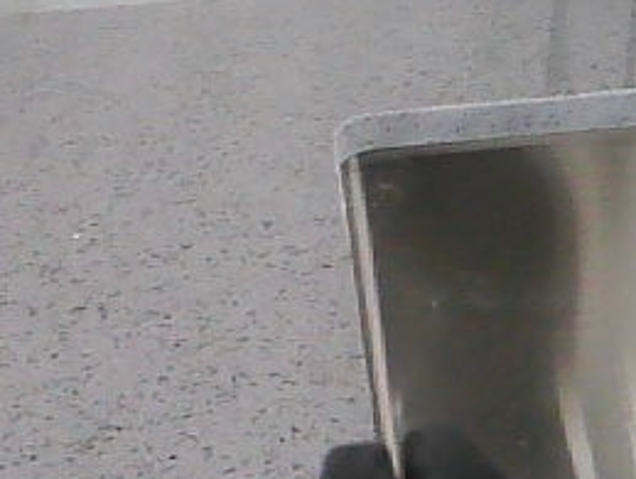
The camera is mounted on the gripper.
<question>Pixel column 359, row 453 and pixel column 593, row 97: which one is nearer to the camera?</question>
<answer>pixel column 359, row 453</answer>
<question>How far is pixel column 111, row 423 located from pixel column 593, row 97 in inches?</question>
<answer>9.3</answer>
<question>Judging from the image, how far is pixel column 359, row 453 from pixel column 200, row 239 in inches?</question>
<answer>9.7</answer>
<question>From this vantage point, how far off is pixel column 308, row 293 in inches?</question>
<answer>12.8</answer>
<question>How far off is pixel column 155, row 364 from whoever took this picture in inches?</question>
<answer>11.9</answer>
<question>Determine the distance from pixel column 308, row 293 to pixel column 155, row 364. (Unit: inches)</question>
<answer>1.9</answer>
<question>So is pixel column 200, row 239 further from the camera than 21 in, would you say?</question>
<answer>no</answer>
